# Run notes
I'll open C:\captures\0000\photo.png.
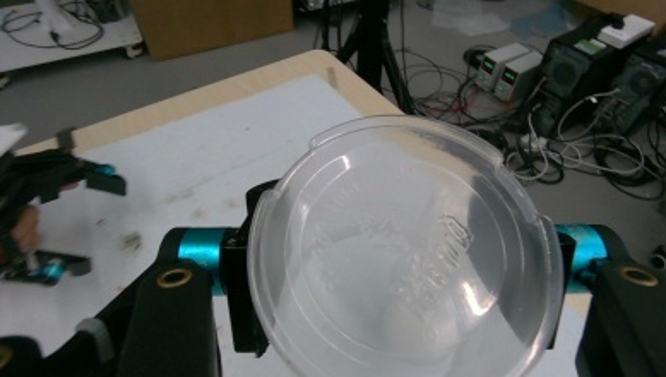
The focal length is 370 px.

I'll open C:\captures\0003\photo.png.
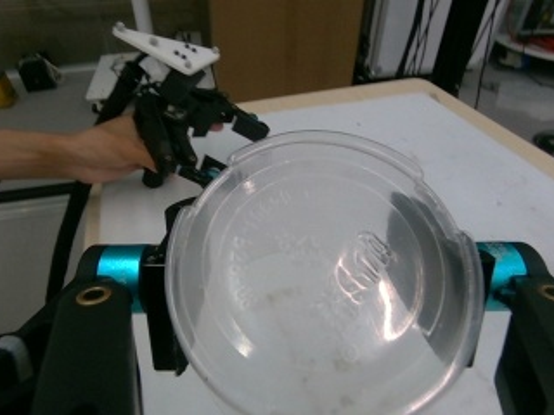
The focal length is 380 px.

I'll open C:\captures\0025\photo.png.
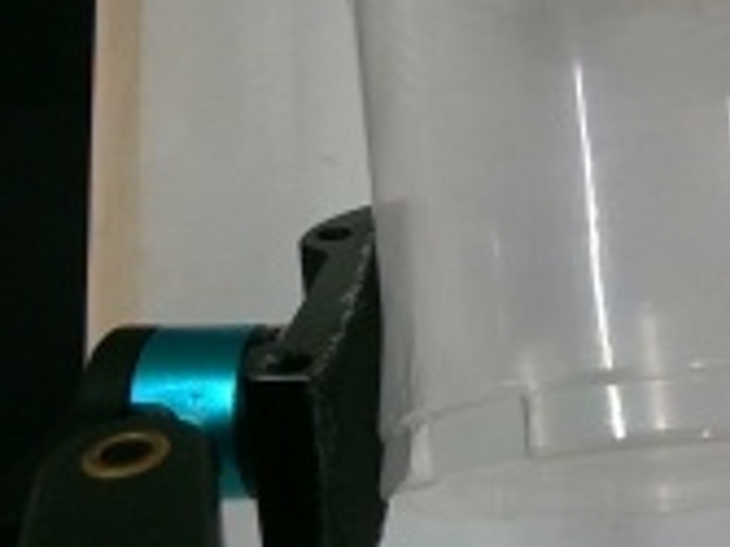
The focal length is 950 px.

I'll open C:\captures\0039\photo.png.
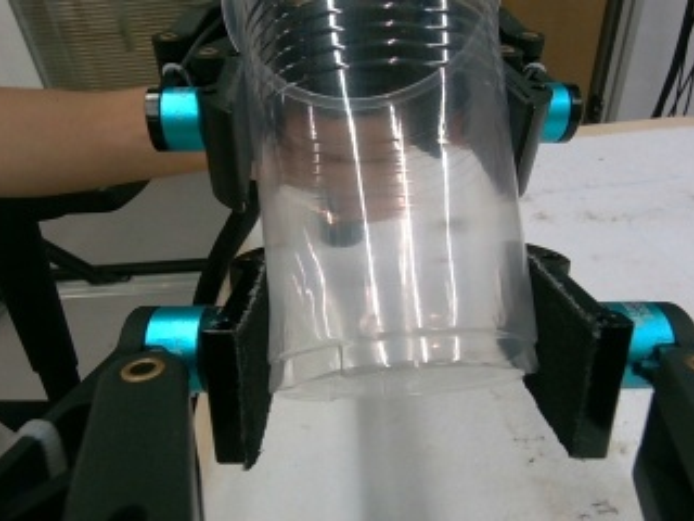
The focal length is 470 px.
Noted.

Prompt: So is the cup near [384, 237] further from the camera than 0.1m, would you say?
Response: No.

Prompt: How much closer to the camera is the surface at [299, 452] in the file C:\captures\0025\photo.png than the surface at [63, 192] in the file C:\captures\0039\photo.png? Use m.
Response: 0.29m.

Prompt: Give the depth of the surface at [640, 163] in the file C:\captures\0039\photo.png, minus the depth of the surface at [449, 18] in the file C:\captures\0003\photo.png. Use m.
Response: -0.80m.

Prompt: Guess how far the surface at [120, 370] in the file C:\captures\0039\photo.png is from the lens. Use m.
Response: 0.07m.

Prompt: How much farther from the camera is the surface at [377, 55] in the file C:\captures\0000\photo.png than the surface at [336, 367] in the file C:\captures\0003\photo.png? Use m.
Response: 1.36m.

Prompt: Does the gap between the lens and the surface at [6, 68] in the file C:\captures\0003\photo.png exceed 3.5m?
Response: No.

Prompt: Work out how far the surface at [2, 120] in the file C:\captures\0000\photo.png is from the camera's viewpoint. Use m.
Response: 1.54m.

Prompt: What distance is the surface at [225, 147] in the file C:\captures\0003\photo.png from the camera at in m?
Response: 0.51m.

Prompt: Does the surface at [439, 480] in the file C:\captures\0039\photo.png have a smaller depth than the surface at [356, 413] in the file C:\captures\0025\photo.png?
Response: No.

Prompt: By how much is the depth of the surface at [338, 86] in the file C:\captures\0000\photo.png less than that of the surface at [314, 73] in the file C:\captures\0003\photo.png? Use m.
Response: 1.31m.

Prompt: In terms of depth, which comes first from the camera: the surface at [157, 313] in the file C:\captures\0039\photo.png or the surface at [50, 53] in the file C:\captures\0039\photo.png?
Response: The surface at [157, 313] in the file C:\captures\0039\photo.png.

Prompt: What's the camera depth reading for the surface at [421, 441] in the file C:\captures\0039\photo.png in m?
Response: 0.22m.

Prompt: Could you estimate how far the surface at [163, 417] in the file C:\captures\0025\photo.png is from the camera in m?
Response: 0.07m.

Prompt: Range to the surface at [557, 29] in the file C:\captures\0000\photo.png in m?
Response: 2.09m.

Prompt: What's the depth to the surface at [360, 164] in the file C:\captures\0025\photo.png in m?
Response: 0.23m.

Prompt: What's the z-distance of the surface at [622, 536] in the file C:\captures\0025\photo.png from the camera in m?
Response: 0.19m.

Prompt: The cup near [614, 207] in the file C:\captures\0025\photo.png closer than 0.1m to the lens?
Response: Yes.

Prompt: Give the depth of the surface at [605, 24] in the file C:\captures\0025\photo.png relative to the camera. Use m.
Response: 0.07m.

